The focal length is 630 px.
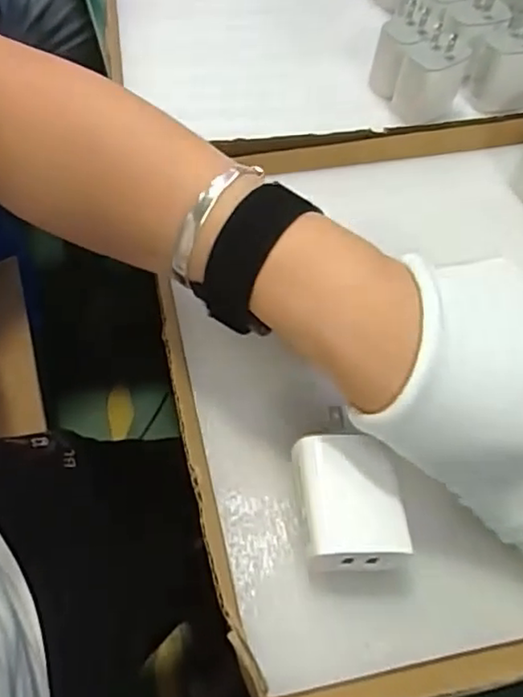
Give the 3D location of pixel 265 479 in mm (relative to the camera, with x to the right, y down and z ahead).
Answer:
(-1, 53, 301)

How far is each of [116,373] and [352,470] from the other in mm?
949

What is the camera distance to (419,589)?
11.37 inches

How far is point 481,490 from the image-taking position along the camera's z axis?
26.6cm

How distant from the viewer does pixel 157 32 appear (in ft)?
1.536

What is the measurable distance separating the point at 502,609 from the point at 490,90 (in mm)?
319

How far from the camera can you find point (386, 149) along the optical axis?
1.324ft

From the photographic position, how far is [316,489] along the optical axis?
0.275 metres

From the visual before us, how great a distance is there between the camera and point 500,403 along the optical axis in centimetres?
23.9

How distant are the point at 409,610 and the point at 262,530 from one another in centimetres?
6.2

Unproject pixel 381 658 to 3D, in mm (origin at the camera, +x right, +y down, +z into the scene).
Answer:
(41, 110, 276)

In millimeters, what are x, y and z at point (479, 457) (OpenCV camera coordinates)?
(75, 34, 250)

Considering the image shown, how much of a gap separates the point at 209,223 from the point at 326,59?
0.281 meters

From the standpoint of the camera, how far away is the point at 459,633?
11.28 inches

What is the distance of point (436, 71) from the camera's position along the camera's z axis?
0.390m

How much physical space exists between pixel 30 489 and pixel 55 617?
0.112 m

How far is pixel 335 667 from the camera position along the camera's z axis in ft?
0.895
